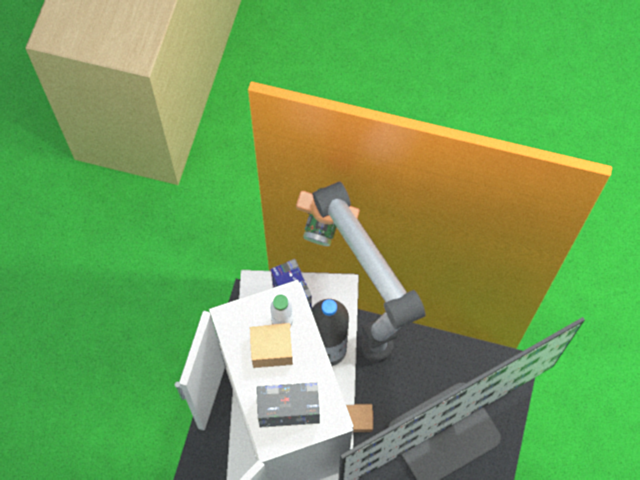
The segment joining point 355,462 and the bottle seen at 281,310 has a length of 0.35 m.
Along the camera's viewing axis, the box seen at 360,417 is 2.71 m out.
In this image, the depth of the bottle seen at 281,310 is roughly 2.29 m.
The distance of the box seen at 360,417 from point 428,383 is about 0.18 m.
